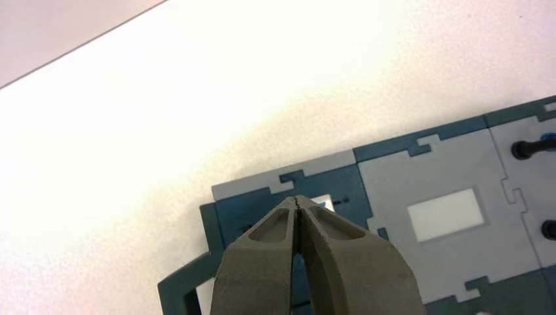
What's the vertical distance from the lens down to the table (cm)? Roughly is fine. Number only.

28

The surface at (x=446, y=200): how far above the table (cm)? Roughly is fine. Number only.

9

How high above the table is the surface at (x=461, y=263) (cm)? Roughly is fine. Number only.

9

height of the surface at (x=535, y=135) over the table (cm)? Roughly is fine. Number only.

9

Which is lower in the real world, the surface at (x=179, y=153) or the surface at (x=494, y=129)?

surface at (x=179, y=153)

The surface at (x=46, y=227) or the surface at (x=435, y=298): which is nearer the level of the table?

surface at (x=46, y=227)

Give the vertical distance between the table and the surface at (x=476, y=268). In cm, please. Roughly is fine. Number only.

9

